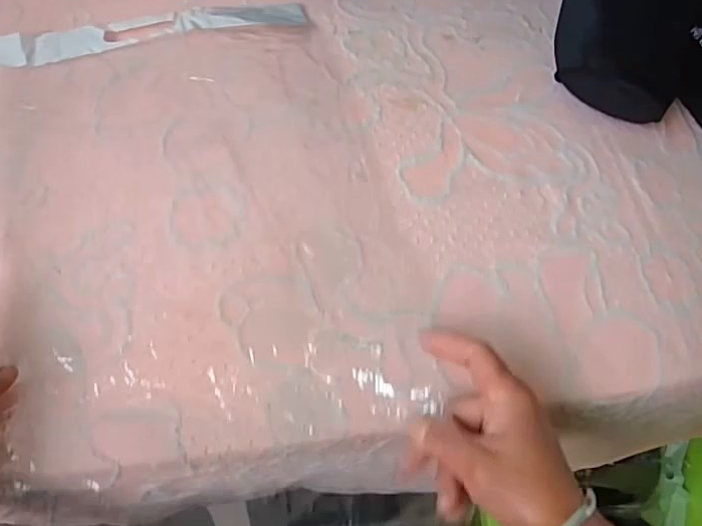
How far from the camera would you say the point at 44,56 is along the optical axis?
492 mm

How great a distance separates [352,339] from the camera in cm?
38.4

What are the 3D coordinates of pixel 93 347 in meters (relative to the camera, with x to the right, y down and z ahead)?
(-0.158, 0.050, 0.354)

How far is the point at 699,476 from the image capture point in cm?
91.1

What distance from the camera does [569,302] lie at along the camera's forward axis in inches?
16.80

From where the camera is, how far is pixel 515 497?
294 mm

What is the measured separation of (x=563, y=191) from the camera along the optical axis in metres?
0.484

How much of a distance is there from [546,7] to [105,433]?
636mm

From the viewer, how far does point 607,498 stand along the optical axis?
86.8 centimetres

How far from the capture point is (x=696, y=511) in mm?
896

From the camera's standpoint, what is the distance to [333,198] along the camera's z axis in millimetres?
440

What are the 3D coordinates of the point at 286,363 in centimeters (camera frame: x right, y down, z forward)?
(-3.9, 6.0, 36.5)

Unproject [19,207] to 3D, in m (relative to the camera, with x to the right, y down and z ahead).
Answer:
(-0.238, -0.050, 0.406)
